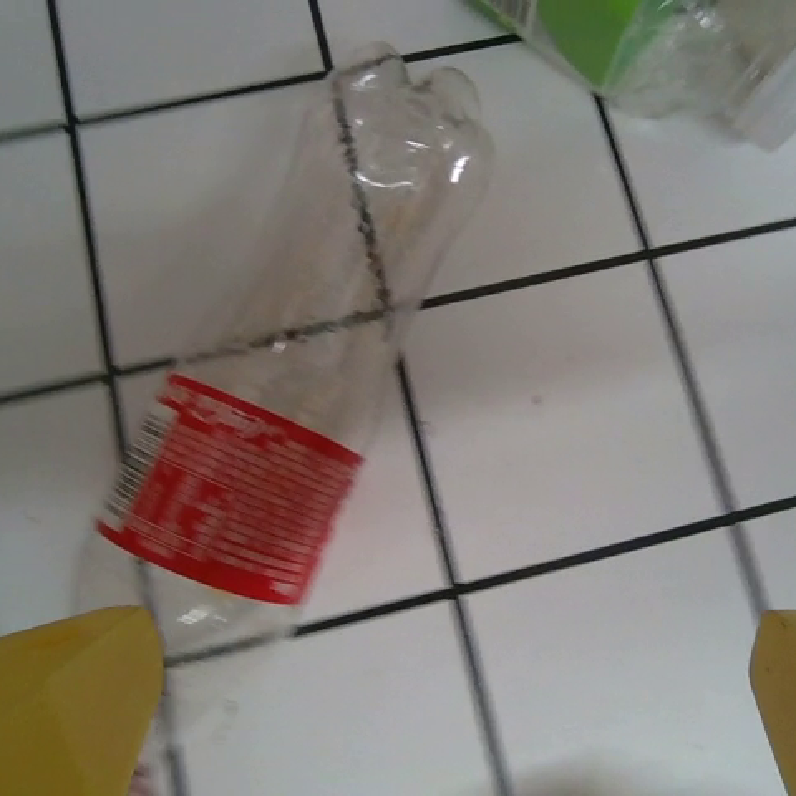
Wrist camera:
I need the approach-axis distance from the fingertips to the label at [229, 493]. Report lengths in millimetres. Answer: 67 mm
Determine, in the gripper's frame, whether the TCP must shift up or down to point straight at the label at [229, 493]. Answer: down
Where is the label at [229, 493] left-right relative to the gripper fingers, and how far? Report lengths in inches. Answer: 2.2 in left
